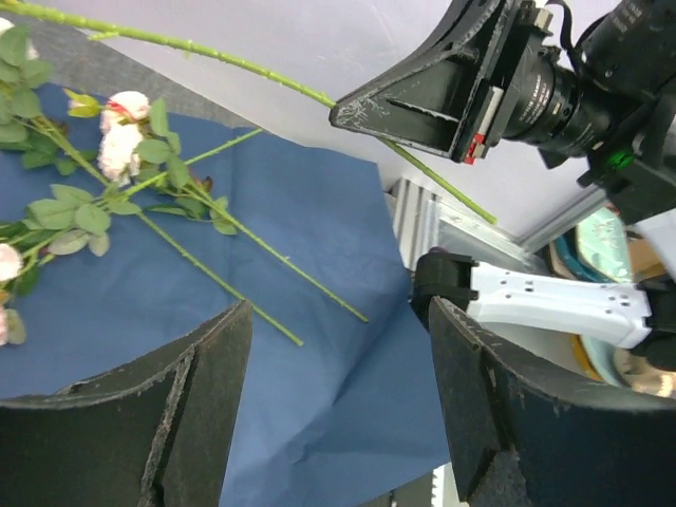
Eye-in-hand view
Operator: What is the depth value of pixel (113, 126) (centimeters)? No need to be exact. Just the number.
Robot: 51
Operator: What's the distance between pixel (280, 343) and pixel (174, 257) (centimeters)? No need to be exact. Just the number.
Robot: 17
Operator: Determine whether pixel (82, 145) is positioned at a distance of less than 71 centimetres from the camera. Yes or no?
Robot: Yes.
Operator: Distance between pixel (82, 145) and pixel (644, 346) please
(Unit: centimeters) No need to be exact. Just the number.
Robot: 72
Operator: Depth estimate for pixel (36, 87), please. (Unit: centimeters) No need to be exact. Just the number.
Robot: 54
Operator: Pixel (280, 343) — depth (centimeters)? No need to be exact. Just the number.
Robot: 51
